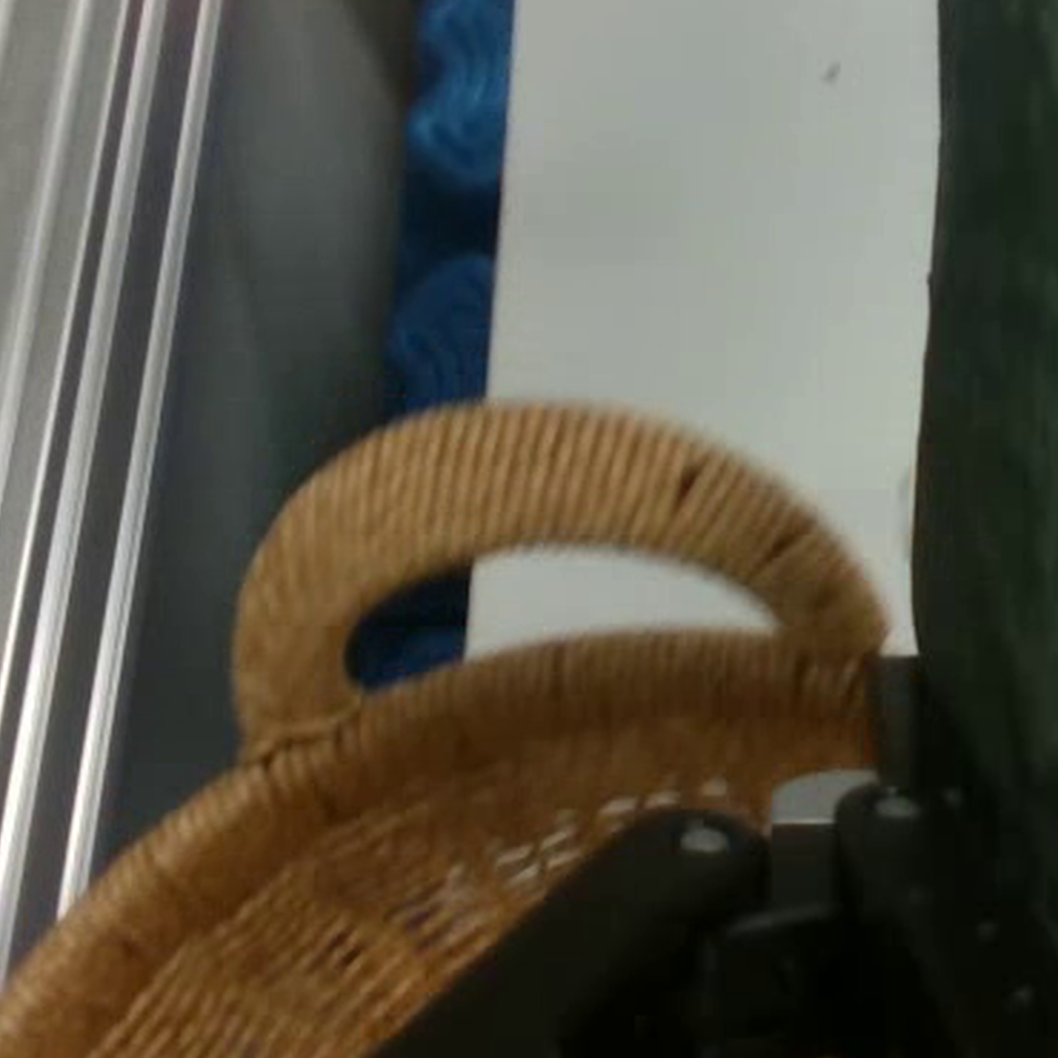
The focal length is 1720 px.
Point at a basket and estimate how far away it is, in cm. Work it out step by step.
Pixel: (387, 827)
Edge pixels: (14, 975), (786, 496)
Apparent span = √((786 - 14)² + (975 - 496)²) = 909 px
True span ≈ 15.3 cm
Distance from the camera = focal length × true span / apparent span = 1720 × 15.3 / 909 = 29.0 cm
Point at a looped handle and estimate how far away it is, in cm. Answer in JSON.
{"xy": [450, 487], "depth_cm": 25.8}
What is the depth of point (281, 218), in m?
0.728
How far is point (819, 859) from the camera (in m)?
0.136
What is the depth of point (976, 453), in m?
0.150
